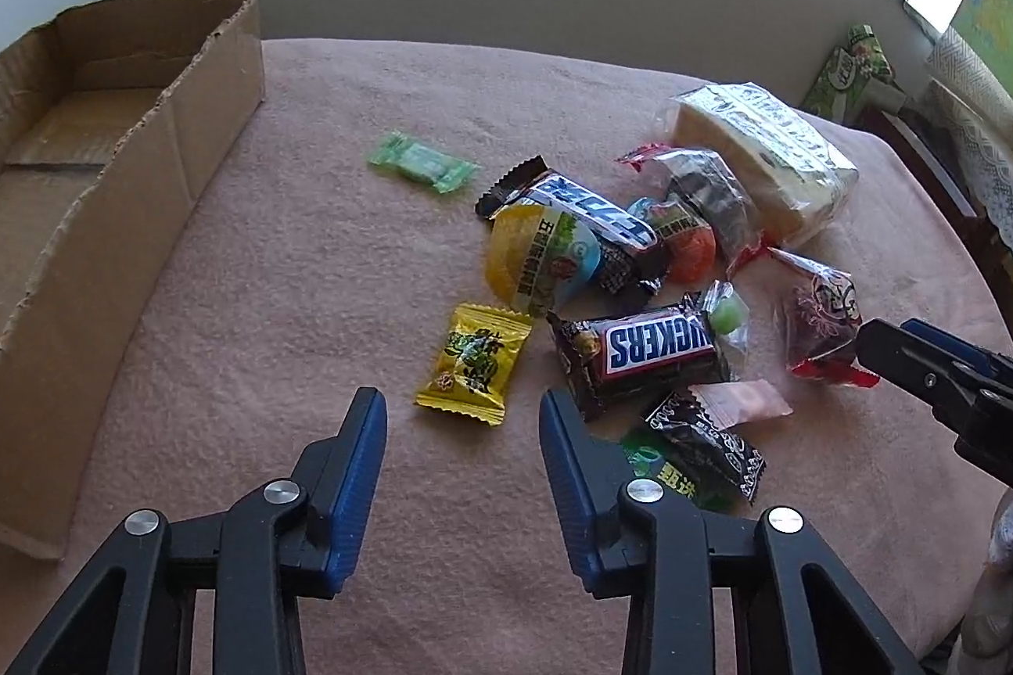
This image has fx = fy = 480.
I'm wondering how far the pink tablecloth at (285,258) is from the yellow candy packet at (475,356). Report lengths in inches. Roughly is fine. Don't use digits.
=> Three inches.
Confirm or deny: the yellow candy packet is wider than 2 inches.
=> No.
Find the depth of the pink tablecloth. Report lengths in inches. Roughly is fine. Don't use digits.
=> Seven inches.
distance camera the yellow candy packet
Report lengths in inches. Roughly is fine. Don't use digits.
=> Six inches.
